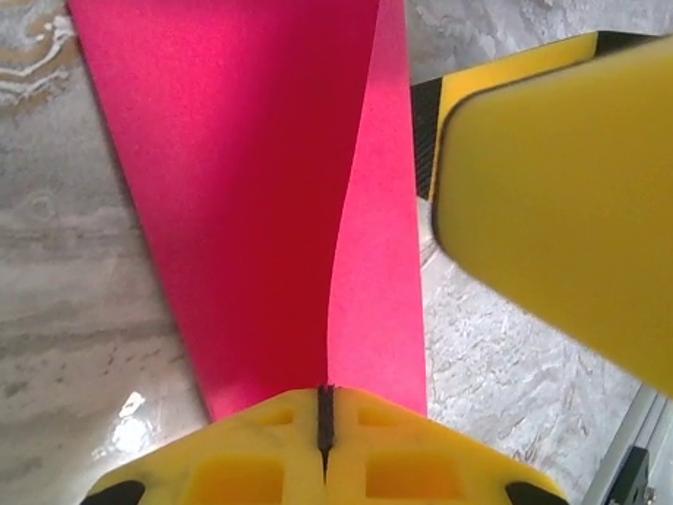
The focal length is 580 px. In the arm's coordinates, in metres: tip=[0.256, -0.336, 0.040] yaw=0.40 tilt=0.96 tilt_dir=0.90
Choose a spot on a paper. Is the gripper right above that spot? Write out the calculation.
Paper: at (252, 88)
Where the gripper would land: (233, 392)
Error right in the image: about 0.001 m
Error up in the image: about 0.056 m
Image right, in the arm's axes = (cos(yaw), sin(yaw)) = (cos(0.40), sin(0.40)) = (0.921, 0.389)
Image up, in the arm's axes = (-sin(yaw), cos(yaw)) = (-0.389, 0.921)
Move = error right * image right + error up * image up = 0.001 * (0.921, 0.389) + 0.056 * (-0.389, 0.921) = (-0.021, 0.052) m
New position = tip + move = (0.256, -0.336) + (-0.021, 0.052) = (0.235, -0.284) m
Distance to move = sqrt((-0.021)^2 + 0.052^2) = 0.056 m
Lined up (within 0.02 m)? 0.056 >= 0.02, so no
